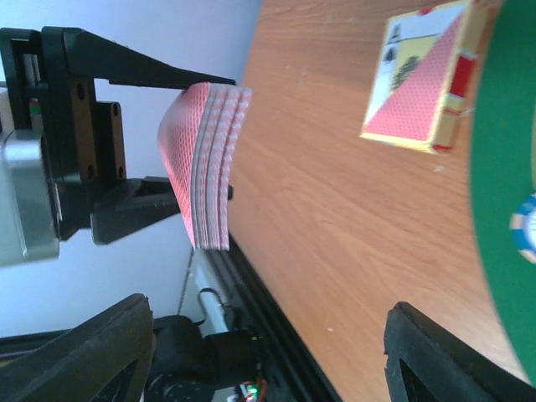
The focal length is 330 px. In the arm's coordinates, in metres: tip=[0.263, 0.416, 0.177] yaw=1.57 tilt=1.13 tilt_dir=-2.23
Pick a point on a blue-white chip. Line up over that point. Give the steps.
Blue-white chip: at (523, 219)
Where the gripper would land: (531, 285)
Gap right in the picture: about 0.007 m (as if seen from straight overhead; perspective puts the point's pixel left of the landing spot)
Gap up in the picture: about 0.034 m
Picture right, in the arm's axes = (cos(yaw), sin(yaw)) = (cos(1.57), sin(1.57)) = (0.001, 1.000)
Picture up, in the arm's axes = (-sin(yaw), cos(yaw)) = (-1.000, 0.001)
Move = gap right * picture right + gap up * picture up = 0.007 * (0.001, 1.000) + 0.034 * (-1.000, 0.001) = (-0.034, 0.007) m
New position = tip + move = (0.263, 0.416) + (-0.034, 0.007) = (0.229, 0.423) m
Distance to move = sqrt((-0.034)^2 + 0.007^2) = 0.035 m
Lined up to begin with (within 0.02 m)? 0.035 >= 0.02, so no
